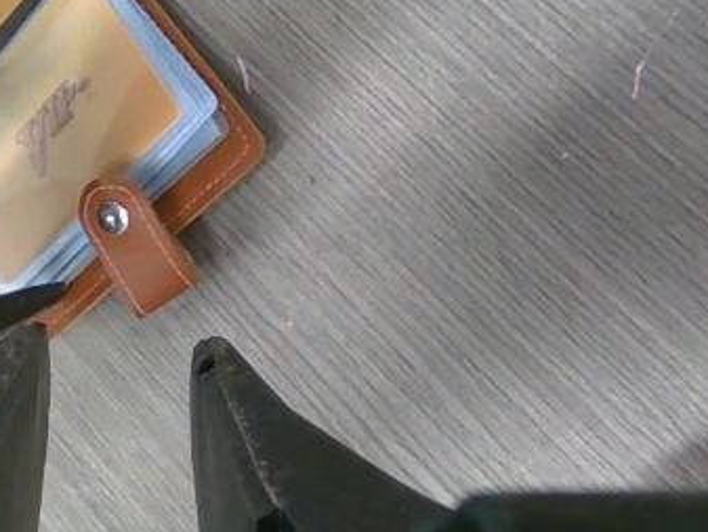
How far away from the viewer does the surface at (x=538, y=167) sit? Use a full sentence.
Judging by eye, the surface at (x=538, y=167) is 230 mm from the camera.
What's the range from the camera to the surface at (x=221, y=284)? Use a full sentence.
The camera is separated from the surface at (x=221, y=284) by 263 mm.
How much distance separates the camera from the surface at (x=585, y=354)? Use a full sentence.
The depth of the surface at (x=585, y=354) is 237 mm.
What's the z-distance of the surface at (x=566, y=387) from the camera? Use a full sentence.
The distance from the camera to the surface at (x=566, y=387) is 240 mm.
How far from the surface at (x=146, y=226) is the surface at (x=377, y=57)? Use a full sentence.
Between the surface at (x=377, y=57) and the surface at (x=146, y=226), the distance is 73 mm.
